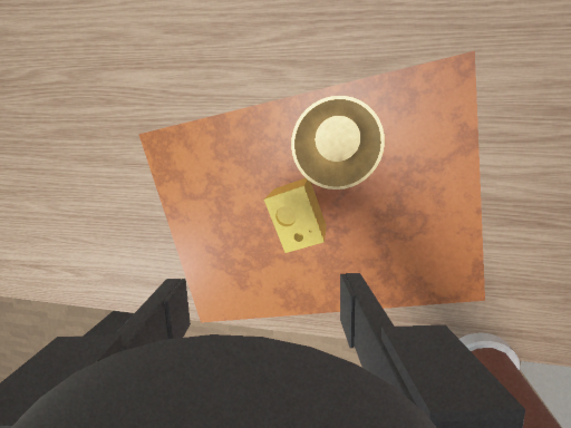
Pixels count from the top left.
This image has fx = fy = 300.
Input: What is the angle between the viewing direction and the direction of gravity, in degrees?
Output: 20
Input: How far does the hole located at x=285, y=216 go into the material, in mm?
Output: 10
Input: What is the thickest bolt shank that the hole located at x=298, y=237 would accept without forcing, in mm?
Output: 12
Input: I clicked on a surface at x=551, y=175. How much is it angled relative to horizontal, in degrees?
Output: 0
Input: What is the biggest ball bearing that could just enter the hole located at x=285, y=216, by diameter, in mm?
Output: 27
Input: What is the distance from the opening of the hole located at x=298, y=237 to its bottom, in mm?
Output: 24
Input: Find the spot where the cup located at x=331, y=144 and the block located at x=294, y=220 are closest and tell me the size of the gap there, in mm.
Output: 22
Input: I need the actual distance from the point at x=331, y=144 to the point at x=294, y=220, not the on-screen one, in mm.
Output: 111
